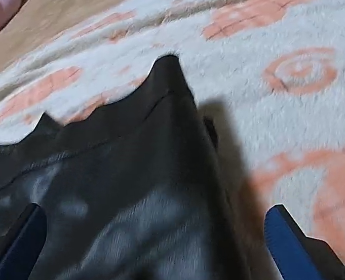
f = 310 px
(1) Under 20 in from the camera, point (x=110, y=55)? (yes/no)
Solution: Yes.
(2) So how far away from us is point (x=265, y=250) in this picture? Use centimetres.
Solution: 16.2 cm.
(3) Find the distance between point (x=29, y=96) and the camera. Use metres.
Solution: 0.423 m.
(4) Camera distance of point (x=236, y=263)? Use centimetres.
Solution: 12.6 cm.
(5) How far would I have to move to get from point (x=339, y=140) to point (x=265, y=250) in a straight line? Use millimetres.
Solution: 86 mm.
